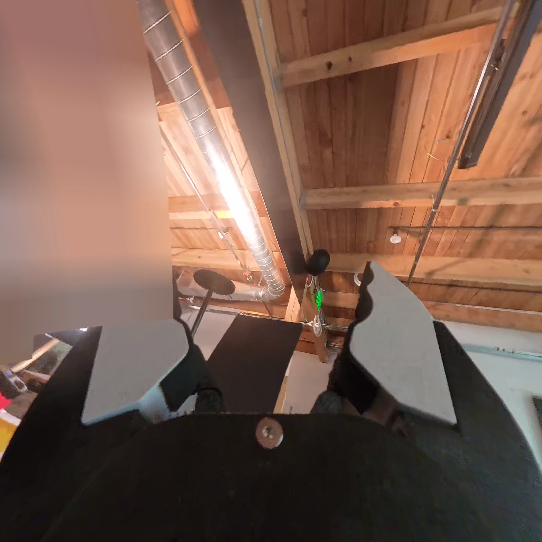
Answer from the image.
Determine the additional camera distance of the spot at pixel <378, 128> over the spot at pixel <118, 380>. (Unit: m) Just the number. 2.13
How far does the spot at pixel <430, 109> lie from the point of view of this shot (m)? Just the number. 1.97
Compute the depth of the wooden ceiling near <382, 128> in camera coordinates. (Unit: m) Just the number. 2.18
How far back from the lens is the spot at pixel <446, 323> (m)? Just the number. 4.34
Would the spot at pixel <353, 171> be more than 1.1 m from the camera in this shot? Yes.
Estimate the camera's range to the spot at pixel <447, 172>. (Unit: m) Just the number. 1.93
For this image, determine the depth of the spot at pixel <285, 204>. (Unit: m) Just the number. 2.35
